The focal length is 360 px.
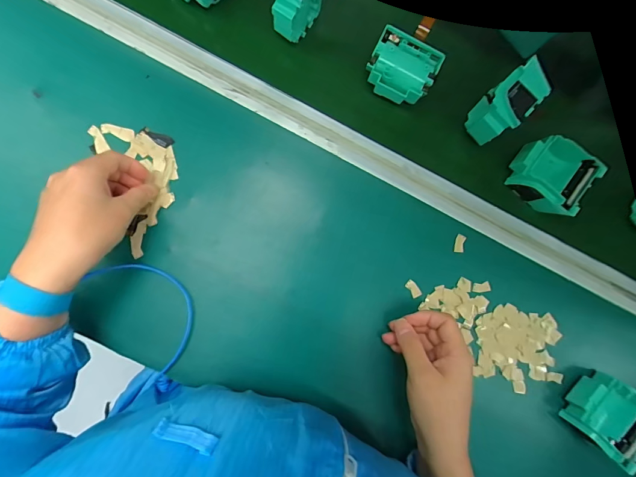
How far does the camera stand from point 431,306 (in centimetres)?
40.4

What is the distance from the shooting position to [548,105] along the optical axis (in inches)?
17.73

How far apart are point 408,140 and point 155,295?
1.094 ft

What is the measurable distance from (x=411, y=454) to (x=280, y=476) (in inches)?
7.76

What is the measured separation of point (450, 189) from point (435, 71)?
0.131m

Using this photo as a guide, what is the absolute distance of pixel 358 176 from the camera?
61.7 centimetres

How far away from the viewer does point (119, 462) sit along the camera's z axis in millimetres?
203

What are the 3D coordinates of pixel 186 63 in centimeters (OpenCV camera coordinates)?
(-15.0, -20.0, 40.8)

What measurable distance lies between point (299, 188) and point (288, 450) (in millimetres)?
527

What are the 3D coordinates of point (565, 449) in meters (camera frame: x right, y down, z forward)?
(0.326, 0.278, 0.470)

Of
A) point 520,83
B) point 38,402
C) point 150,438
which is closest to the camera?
point 150,438

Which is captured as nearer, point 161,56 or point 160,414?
point 160,414

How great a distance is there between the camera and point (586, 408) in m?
0.371

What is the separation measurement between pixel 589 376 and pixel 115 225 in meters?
0.498

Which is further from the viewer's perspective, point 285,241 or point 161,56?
point 285,241

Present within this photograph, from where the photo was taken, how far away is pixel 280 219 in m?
0.732

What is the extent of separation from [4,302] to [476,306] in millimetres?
444

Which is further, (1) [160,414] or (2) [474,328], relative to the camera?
(2) [474,328]

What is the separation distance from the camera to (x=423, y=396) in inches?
12.88

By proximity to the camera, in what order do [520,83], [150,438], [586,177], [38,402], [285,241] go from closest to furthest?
[150,438], [38,402], [520,83], [586,177], [285,241]

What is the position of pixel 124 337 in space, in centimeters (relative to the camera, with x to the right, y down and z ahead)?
(-20.5, 10.5, 37.8)

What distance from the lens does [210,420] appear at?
0.247 metres

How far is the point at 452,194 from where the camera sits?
42.1 cm
